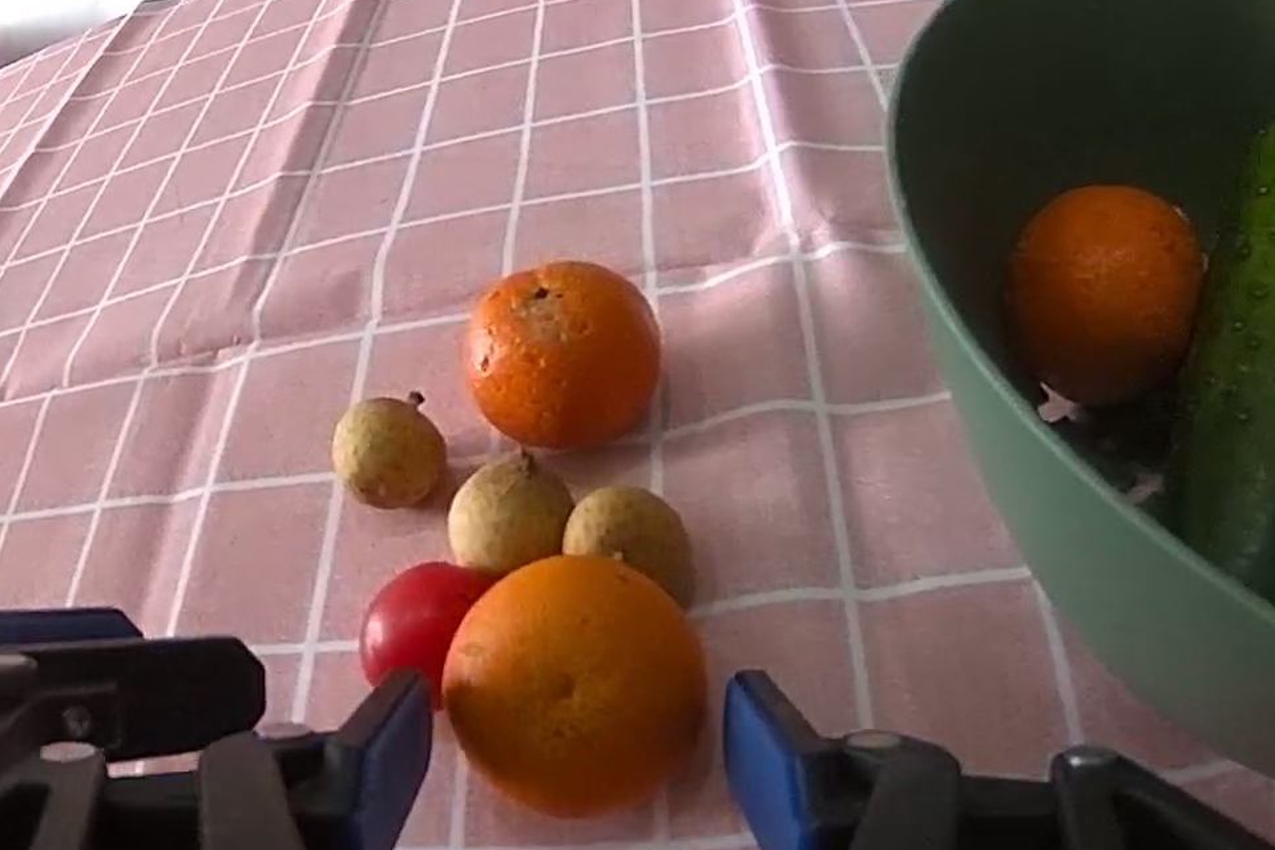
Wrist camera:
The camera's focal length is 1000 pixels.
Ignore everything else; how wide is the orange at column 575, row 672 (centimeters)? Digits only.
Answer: 4.3
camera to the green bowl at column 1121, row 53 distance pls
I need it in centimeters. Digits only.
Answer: 18.5
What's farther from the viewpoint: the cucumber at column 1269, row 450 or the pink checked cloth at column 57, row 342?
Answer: pink checked cloth
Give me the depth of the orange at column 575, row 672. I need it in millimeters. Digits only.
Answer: 153
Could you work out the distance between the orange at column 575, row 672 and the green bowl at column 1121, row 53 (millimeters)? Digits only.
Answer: 176
